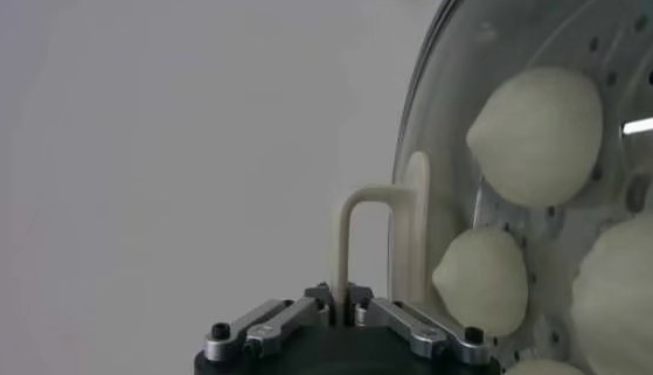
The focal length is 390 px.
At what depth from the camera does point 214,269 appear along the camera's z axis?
1.659 ft

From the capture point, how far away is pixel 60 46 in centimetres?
48.8

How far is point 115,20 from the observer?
19.64 inches

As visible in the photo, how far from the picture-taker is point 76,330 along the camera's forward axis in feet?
1.567

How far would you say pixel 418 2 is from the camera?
1.812 ft

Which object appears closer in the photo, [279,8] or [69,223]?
[69,223]

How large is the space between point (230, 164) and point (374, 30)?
0.889 feet

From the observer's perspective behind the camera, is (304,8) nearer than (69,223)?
No

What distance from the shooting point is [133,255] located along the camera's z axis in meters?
0.491

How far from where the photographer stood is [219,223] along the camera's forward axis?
0.508 m

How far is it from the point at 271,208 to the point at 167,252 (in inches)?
5.80

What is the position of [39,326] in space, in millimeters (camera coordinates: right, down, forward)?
(-364, 175, 471)

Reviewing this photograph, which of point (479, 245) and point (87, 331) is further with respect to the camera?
point (87, 331)

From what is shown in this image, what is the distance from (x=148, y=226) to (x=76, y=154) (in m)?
0.128

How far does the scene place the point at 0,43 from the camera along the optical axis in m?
0.476

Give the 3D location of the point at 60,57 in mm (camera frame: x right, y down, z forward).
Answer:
(-341, -165, 488)

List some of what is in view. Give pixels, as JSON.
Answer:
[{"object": "lid handle", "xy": [417, 230]}]

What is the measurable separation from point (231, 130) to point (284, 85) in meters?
0.093
